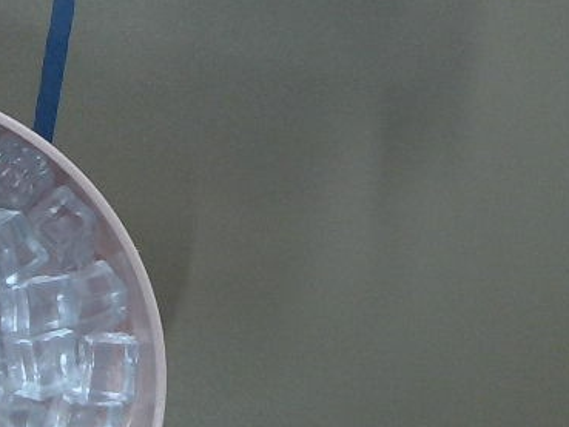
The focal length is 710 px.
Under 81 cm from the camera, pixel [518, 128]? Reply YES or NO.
YES.

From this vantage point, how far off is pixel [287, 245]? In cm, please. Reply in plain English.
Looks like 34.3 cm.

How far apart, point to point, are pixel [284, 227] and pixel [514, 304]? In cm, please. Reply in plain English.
roughly 11.9 cm

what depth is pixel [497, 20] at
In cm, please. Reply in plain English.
Around 34.9 cm.

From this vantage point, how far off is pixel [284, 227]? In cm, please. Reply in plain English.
34.2 cm.

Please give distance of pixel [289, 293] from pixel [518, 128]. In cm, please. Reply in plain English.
Around 13.6 cm, point to point.

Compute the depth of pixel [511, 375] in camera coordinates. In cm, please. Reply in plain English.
Roughly 36.5 cm.

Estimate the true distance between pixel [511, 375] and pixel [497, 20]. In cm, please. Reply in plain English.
That's roughly 17.2 cm.

